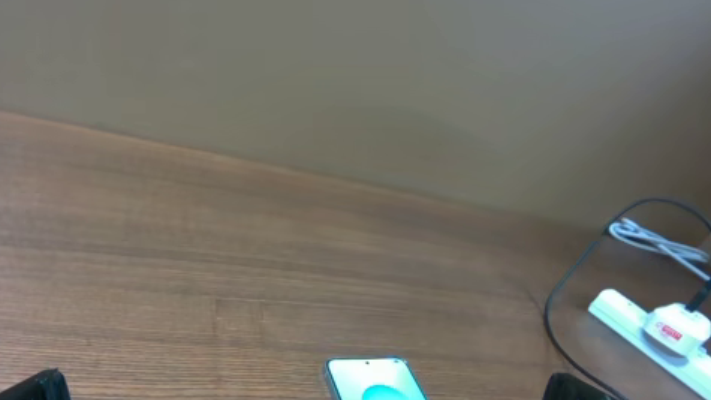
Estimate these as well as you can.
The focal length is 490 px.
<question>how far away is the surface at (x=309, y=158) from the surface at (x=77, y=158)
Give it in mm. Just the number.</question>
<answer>287</answer>
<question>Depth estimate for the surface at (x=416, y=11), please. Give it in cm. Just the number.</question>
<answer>60.2</answer>
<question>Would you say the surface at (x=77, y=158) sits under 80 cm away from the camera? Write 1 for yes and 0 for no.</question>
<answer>1</answer>
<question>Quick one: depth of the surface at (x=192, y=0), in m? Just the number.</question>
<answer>0.522</answer>
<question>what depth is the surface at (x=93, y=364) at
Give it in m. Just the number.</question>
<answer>0.279</answer>
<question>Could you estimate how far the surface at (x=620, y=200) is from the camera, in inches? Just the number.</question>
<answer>34.3</answer>
